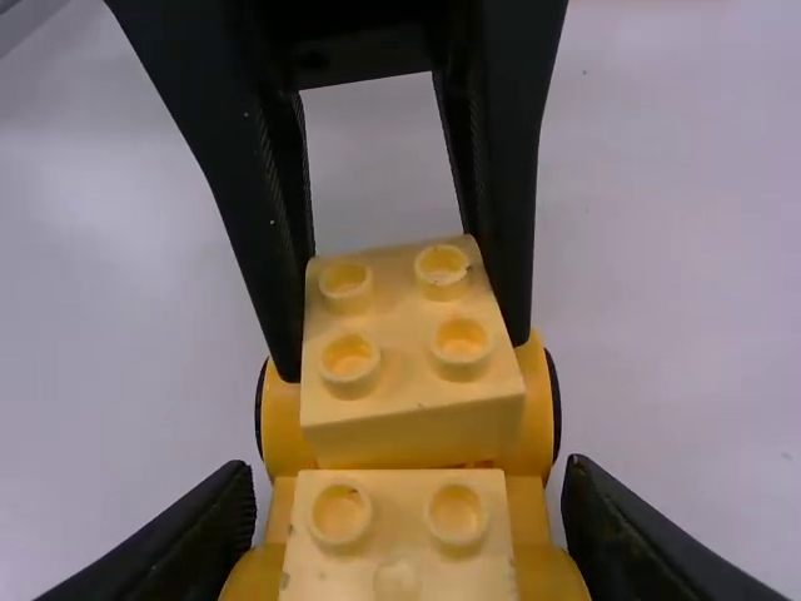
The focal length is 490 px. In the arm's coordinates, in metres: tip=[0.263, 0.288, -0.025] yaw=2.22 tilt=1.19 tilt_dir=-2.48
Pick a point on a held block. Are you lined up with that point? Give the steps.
Held block: at (406, 363)
Spot straight below the gripper: (405, 486)
Gap right in the image ~ 0.001 m
Gap up in the image ~ 0.005 m
Image right, in the arm's axes = (cos(yaw), sin(yaw)) = (cos(2.22), sin(2.22)) = (-0.605, 0.797)
Image up, in the arm's axes = (-sin(yaw), cos(yaw)) = (-0.797, -0.605)
Move = gap right * image right + gap up * image up = 0.001 * (-0.605, 0.797) + 0.005 * (-0.797, -0.605) = (-0.005, -0.002) m
Target = tip + move = (0.263, 0.288) + (-0.005, -0.002) = (0.258, 0.286) m
Distance to move = sqrt((-0.005)**2 + (-0.002)**2) = 0.005 m
Lined up (within 0.02 m)? 0.005 < 0.02, so yes
